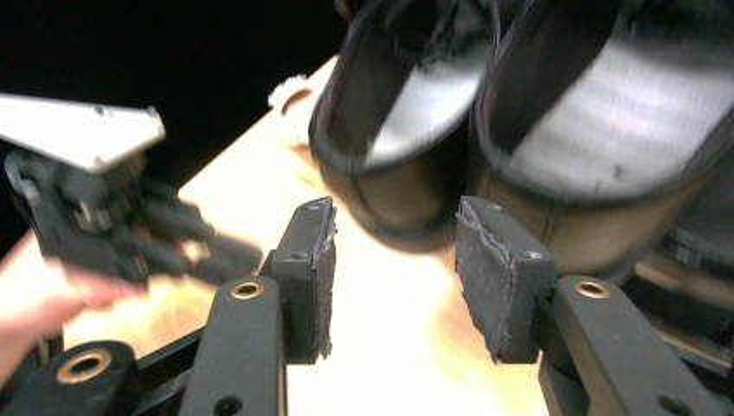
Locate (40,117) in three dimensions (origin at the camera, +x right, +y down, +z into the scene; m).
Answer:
(-0.190, -0.053, 0.218)

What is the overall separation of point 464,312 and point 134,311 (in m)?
0.35

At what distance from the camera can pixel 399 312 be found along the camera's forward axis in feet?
1.01

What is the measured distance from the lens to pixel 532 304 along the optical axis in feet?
0.24

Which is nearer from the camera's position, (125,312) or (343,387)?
(343,387)

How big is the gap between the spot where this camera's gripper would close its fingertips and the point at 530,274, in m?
0.05

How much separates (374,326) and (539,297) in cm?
25.0

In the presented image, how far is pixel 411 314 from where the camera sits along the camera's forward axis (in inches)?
11.98

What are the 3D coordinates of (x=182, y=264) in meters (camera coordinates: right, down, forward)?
(-0.116, 0.036, 0.238)

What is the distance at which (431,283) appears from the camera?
31.5 centimetres

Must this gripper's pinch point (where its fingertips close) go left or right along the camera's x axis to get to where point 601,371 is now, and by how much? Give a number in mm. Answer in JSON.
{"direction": "right", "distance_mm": 24}

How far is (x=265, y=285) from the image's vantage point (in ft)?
0.23

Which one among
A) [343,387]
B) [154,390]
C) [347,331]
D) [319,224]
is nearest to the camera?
[154,390]

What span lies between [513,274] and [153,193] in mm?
273

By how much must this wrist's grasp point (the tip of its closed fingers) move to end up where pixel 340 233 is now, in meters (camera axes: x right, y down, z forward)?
(-0.035, 0.019, 0.267)

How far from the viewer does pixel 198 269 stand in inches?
9.60

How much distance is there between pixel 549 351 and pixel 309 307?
46 millimetres

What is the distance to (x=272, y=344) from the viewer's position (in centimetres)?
5.7

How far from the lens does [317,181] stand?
437 mm

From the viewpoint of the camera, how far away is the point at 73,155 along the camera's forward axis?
0.684 ft

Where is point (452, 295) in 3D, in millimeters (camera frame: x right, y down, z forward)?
(70, 71, 303)

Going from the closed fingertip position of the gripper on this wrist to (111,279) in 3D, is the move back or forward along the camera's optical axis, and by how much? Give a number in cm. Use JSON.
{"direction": "forward", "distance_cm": 11.0}

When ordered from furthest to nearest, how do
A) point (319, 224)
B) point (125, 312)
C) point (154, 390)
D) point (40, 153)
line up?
1. point (125, 312)
2. point (40, 153)
3. point (319, 224)
4. point (154, 390)

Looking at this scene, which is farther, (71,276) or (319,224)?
(71,276)

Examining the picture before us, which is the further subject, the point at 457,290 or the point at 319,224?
the point at 457,290

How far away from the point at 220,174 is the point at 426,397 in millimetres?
389

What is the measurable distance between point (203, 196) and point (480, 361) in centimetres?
39.2
